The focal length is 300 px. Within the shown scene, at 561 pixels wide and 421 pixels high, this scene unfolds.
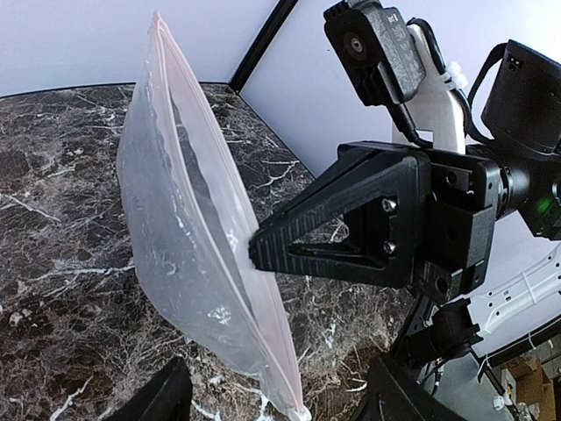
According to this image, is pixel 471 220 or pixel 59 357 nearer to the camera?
pixel 471 220

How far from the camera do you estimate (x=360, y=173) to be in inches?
5.07

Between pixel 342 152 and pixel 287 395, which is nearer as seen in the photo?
pixel 287 395

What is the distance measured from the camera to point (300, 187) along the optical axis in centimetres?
61.9

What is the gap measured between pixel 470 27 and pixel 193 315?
2.216 ft

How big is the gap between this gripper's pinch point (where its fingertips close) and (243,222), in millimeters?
62

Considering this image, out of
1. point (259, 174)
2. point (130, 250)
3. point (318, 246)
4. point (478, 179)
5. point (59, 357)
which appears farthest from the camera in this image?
point (259, 174)

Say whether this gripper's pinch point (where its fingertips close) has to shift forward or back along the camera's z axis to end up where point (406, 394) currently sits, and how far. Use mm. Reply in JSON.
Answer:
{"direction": "back", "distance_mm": 30}

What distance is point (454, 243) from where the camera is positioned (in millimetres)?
117

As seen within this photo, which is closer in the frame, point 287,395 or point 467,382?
point 287,395

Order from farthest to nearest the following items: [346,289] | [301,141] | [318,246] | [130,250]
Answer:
[301,141] > [346,289] > [130,250] > [318,246]

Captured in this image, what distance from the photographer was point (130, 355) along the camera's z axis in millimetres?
261

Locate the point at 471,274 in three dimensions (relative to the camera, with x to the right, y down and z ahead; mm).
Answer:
(92, 29, 117)

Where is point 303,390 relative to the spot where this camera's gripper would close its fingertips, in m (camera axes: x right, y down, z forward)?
(0.037, 0.174, 0.244)

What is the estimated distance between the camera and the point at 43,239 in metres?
0.277

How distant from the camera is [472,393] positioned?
19.25 inches

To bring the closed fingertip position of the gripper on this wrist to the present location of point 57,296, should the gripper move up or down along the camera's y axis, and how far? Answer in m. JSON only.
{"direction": "down", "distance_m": 0.036}

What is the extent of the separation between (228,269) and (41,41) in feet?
1.741

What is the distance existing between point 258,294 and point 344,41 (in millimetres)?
125

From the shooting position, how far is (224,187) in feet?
0.408

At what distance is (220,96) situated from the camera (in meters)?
0.687

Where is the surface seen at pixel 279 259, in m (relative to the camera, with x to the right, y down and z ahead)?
(0.003, 0.020, 0.129)

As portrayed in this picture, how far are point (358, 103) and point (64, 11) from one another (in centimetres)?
62.5

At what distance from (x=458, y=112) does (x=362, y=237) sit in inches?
3.12

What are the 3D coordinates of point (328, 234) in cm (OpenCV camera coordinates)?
(10.5, 4.4, 56.6)

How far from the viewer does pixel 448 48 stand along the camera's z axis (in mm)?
480

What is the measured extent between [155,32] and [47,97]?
17.98 inches
